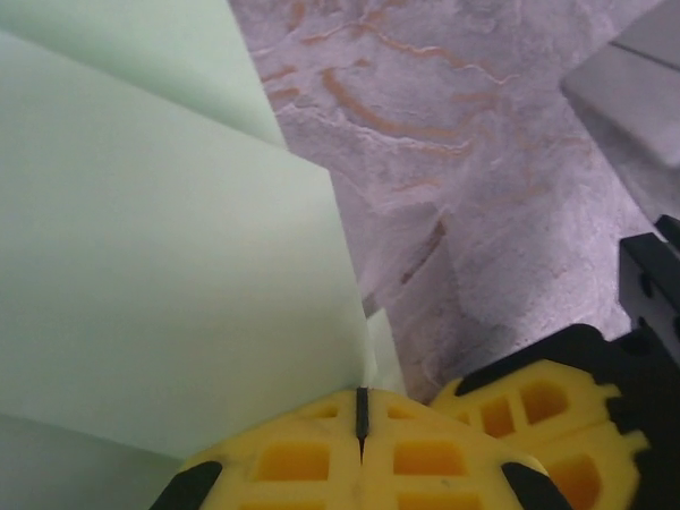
<question>Tell me how far into the scene point (507, 194) sits, measured from the camera. Measure in cm. Don't use digits.</question>
<answer>Thirteen centimetres.</answer>
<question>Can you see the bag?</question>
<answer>Nope.</answer>
<question>Give the pixel coordinates of any sheet. It may not be in the frame, in which case answer "not visible".</question>
<answer>(156, 238)</answer>
